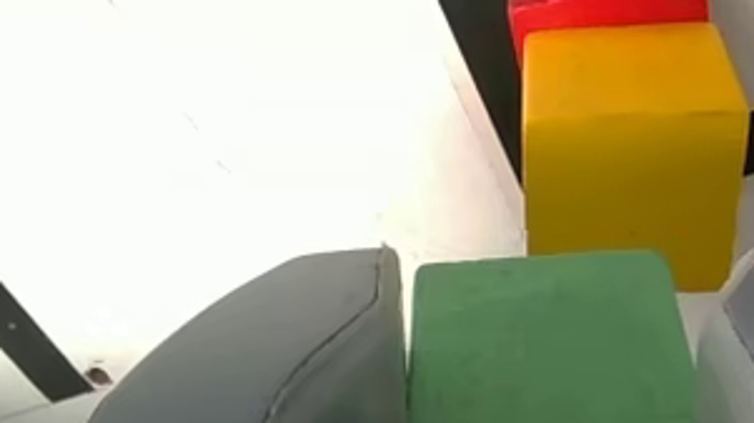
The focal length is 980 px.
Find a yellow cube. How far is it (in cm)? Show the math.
Pixel: (635, 106)
Endpoints: (524, 156), (745, 156)
Size in the image = 745 - 524 = 221 px
Physical size: about 3.9 cm
Distance = focal length * physical size / size in the image = 980 * 3.9 / 221 = 17.3 cm
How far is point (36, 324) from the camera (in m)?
0.330
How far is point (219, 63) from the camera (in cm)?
26.2
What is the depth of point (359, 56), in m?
0.257
